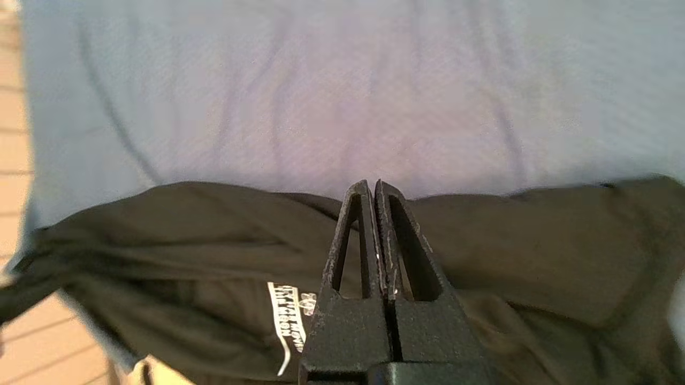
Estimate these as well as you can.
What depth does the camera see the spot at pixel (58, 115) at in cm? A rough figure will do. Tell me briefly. Estimated at 46 centimetres.
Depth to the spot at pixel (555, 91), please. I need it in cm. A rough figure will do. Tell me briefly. Maybe 26 centimetres.
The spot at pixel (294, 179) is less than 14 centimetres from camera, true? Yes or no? No.
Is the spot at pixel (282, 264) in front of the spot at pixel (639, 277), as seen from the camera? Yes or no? No.
